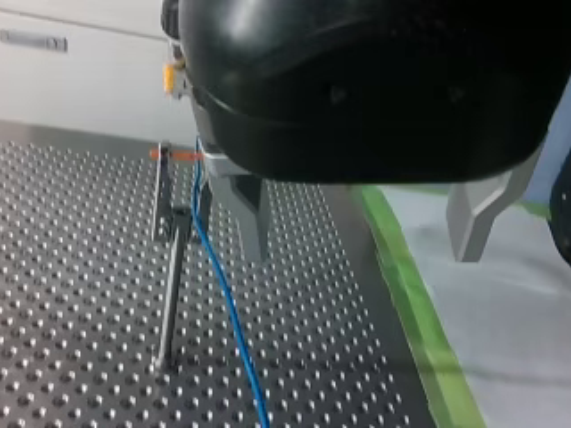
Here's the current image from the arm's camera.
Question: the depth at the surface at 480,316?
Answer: I'd say 52.6 cm.

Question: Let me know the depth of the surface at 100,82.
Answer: Depth: 111.5 cm.

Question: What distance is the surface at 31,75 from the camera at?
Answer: I'd estimate 109.2 cm.

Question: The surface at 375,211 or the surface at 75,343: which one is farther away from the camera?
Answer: It would be the surface at 375,211.

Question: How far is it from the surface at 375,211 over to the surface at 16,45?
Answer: My estimate is 79.5 cm.

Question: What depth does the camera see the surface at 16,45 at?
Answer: Maybe 106.7 cm.

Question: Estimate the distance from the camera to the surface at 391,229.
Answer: Roughly 64.2 cm from the viewpoint.

